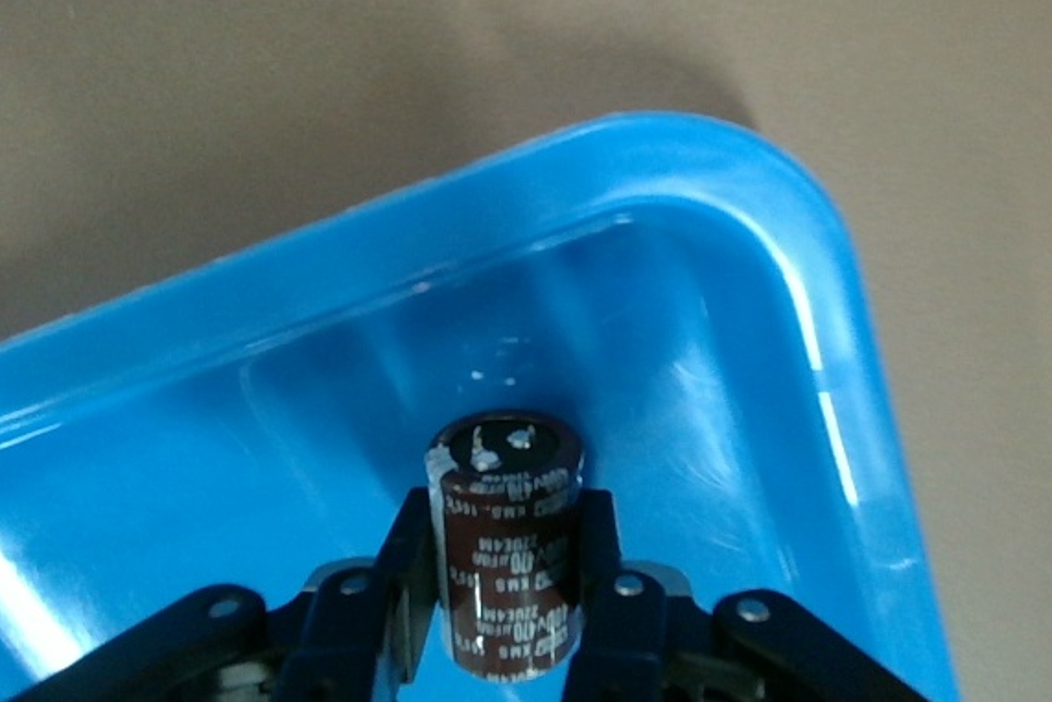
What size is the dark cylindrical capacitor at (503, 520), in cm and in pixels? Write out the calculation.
True span ~ 5.2 cm
Edges: (503, 411), (503, 680)
Apparent span = 680 - 411 = 269 px
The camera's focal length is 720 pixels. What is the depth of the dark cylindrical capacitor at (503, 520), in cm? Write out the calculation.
Depth = focal length * true span / apparent span = 720 * 5.2 / 269 = 13.9 cm
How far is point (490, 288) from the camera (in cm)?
14.7
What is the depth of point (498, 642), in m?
0.136
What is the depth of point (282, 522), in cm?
16.7
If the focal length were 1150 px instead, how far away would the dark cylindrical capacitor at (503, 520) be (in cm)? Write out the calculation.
Depth = focal length * true span / apparent span = 1150 * 5.2 / 269 = 22.2 cm
